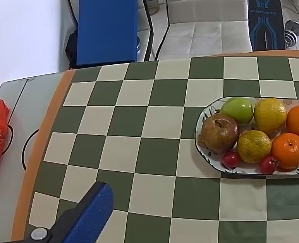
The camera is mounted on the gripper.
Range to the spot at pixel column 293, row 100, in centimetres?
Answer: The camera is 39.7 cm from the spot at pixel column 293, row 100.
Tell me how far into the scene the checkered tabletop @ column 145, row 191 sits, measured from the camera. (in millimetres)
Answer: The depth is 419 mm.
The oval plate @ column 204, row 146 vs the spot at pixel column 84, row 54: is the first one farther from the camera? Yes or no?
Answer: no
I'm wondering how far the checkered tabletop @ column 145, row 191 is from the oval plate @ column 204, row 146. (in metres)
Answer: I'd say 0.135 m.
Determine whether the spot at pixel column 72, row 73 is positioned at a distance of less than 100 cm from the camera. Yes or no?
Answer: yes
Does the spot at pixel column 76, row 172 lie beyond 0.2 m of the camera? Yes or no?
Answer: yes
